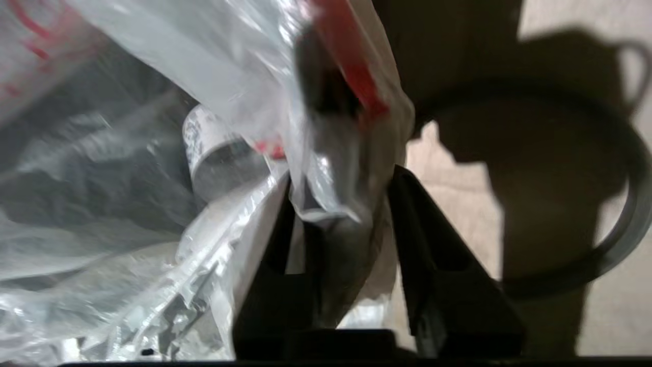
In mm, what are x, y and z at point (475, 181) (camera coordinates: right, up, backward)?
(161, 3, -353)

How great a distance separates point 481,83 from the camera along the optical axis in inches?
12.11

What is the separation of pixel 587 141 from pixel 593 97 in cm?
4.1

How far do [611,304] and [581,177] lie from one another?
6.49 inches

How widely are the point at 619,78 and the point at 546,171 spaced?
0.315ft

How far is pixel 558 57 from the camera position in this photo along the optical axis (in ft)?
0.911

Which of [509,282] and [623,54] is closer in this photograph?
[623,54]

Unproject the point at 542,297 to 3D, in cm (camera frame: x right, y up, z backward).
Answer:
(25.8, -13.5, -38.8)

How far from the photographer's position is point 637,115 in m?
0.278

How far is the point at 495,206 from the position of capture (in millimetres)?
358

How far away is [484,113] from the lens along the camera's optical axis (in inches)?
12.53

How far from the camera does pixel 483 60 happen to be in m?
0.298

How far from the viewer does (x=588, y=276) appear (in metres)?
0.356

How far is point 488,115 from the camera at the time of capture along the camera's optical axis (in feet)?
1.043

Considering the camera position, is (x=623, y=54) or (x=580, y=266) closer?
(x=623, y=54)

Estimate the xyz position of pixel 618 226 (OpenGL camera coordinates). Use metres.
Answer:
(0.293, -0.042, -0.325)

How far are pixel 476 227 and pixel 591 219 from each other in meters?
0.110

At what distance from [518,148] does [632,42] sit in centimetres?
11.3

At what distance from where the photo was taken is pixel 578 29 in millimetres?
264

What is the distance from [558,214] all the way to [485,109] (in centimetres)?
14.0

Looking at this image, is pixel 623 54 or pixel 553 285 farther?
pixel 553 285
